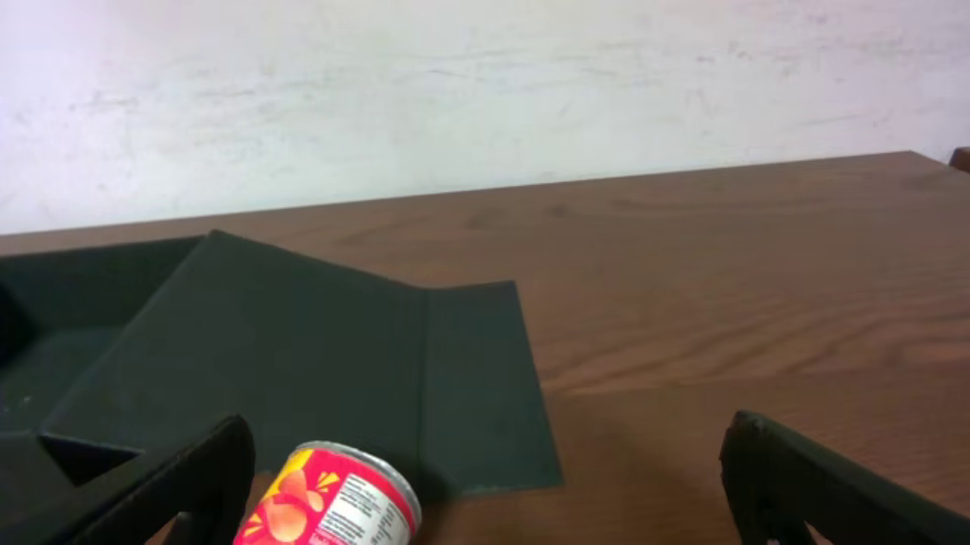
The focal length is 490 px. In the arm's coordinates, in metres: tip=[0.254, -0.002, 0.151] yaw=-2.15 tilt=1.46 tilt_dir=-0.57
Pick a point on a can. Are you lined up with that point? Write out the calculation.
Can: at (338, 500)
Going straight down, the gripper lands: below the picture
Error right in the picture ≈ -0.066 m
Error up in the picture ≈ 0.055 m
Picture right, in the arm's axes = (cos(yaw), sin(yaw)) = (cos(-2.15), sin(-2.15)) = (-0.547, -0.837)
Picture up, in the arm's axes = (-sin(yaw), cos(yaw)) = (0.837, -0.547)
Move = error right · picture right + error up · picture up = -0.066 · (-0.547, -0.837) + 0.055 · (0.837, -0.547) = (0.082, 0.025) m
New position = tip + move = (0.254, -0.002) + (0.082, 0.025) = (0.336, 0.023) m
Length of the move = √(0.082² + 0.025²) = 0.086 m
Lined up (within 0.02 m)? 0.086 ≥ 0.02, so no
